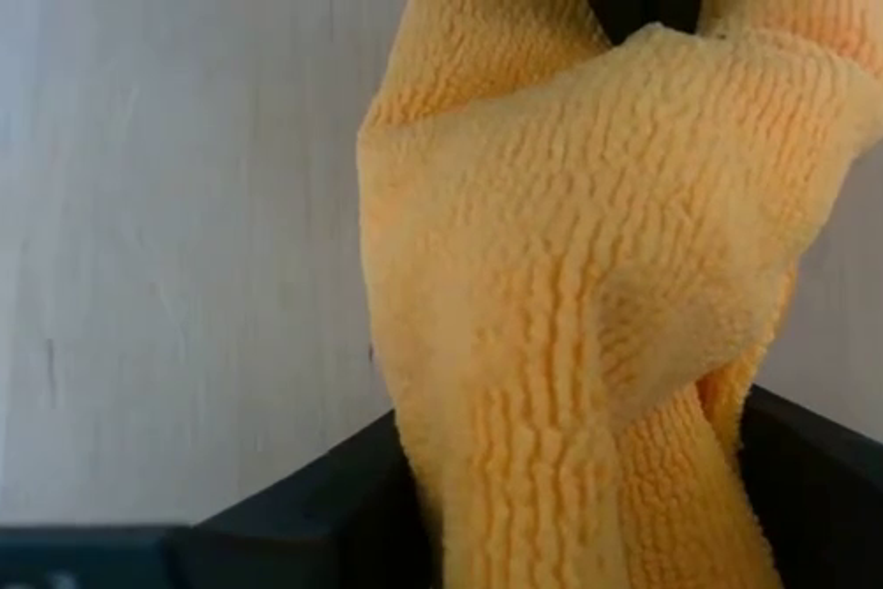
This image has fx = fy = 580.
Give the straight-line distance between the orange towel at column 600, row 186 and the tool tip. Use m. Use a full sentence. The Euclidean distance from the gripper fingertips to the orange towel at column 600, row 186 is 0.05 meters.
